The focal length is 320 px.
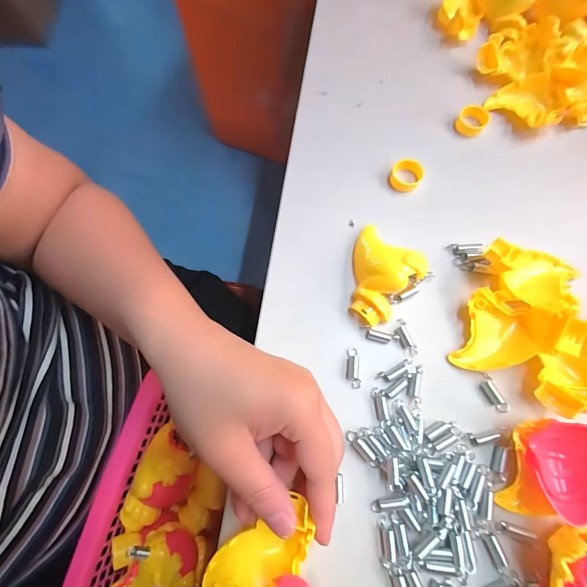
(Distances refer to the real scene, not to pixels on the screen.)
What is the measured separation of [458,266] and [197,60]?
3.523ft

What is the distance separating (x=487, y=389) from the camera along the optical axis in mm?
224

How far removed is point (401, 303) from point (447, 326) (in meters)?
0.037

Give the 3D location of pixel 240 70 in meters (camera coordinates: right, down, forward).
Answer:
(-0.138, -0.584, 0.852)

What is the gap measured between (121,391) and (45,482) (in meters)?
0.087

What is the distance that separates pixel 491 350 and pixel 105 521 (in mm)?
342

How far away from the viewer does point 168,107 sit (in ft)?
4.540

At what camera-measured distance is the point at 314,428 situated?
6.79 inches

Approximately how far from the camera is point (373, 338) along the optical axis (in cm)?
23.8

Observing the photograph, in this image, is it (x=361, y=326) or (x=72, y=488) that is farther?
(x=72, y=488)

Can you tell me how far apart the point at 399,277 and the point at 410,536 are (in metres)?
0.162

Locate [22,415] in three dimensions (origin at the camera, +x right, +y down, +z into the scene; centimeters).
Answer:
(-22.2, 10.0, 26.6)

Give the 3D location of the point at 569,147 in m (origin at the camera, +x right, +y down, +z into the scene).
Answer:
(0.246, -0.130, 0.290)

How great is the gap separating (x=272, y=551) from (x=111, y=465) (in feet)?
0.592

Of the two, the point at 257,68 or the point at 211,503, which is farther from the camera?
the point at 257,68

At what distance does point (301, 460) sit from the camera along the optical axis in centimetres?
17.5

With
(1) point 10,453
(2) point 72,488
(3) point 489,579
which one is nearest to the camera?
(3) point 489,579

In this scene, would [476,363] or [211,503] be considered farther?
[211,503]

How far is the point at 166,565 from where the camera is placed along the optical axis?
237 millimetres

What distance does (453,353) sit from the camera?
0.761ft

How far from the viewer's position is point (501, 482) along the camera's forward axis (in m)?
0.204

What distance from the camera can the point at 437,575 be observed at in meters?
0.194

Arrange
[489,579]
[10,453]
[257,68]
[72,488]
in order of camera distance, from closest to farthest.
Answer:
1. [489,579]
2. [10,453]
3. [72,488]
4. [257,68]
